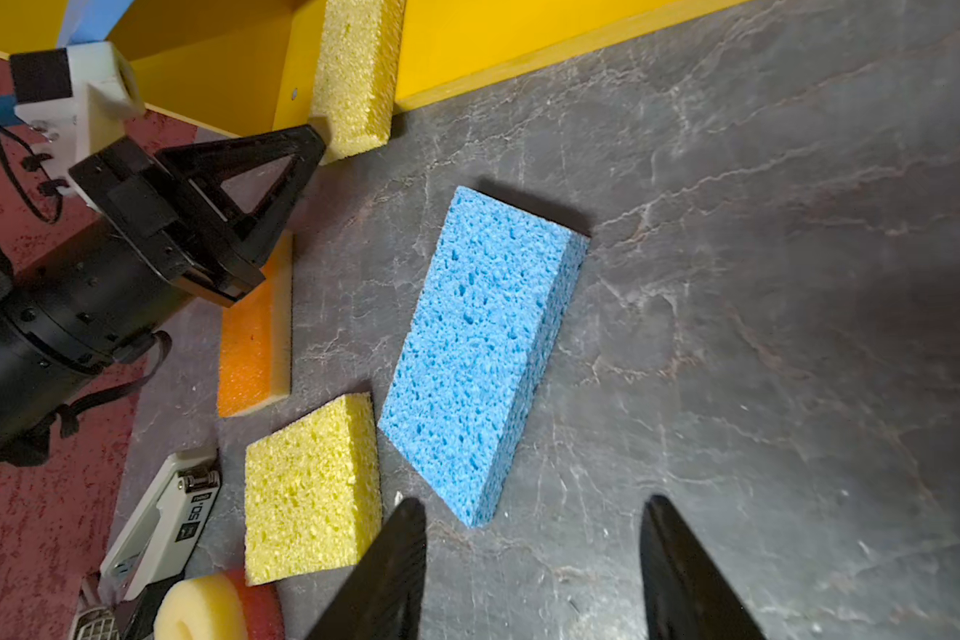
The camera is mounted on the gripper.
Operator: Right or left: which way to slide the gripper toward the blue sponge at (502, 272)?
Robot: Left
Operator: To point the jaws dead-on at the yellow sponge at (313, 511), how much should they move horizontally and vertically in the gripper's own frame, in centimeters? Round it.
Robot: Left: 11 centimeters and down: 15 centimeters
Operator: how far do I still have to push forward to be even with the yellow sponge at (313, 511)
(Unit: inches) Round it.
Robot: 4 inches
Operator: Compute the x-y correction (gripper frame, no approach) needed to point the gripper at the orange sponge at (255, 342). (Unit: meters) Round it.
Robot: Left: 0.19 meters and down: 0.11 meters
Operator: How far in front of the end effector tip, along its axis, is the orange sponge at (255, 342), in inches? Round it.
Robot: 8 inches
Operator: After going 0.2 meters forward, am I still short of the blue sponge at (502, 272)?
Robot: No
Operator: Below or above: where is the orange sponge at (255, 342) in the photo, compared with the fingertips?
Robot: Above
